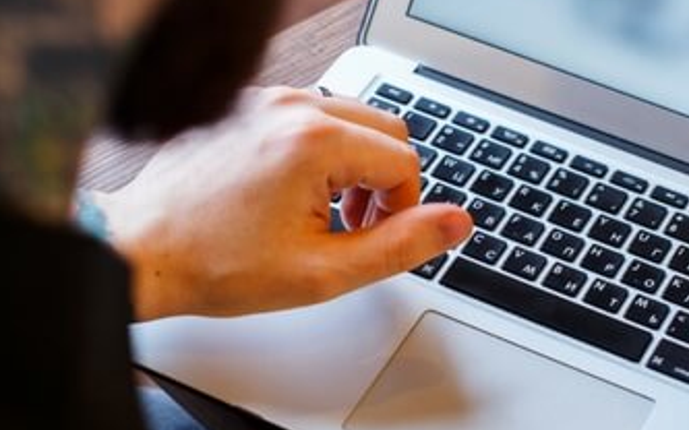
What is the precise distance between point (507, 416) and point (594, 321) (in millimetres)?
83

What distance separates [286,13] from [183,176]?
0.88ft

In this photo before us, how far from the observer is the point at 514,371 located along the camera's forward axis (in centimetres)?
88

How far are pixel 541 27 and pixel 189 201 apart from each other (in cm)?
25

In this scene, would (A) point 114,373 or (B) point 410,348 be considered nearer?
(A) point 114,373

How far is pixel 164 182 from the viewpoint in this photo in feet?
3.04

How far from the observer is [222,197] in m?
0.90

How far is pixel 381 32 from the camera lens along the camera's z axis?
1.03 m

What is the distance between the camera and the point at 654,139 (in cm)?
97

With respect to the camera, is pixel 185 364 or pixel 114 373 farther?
pixel 185 364

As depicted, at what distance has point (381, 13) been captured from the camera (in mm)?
1031

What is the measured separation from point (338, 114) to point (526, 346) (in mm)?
171

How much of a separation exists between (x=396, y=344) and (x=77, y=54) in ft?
1.37

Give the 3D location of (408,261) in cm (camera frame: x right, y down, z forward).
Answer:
(3, 3, 88)

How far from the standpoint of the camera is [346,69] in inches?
40.9

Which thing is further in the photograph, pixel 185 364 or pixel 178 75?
pixel 185 364

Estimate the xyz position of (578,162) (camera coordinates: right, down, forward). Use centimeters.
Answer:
(14, -3, 98)

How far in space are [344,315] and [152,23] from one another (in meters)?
0.38

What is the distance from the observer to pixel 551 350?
89 cm

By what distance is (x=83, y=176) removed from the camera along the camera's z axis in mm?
997

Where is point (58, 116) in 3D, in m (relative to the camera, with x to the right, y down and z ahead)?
(-0.09, -0.03, 0.51)
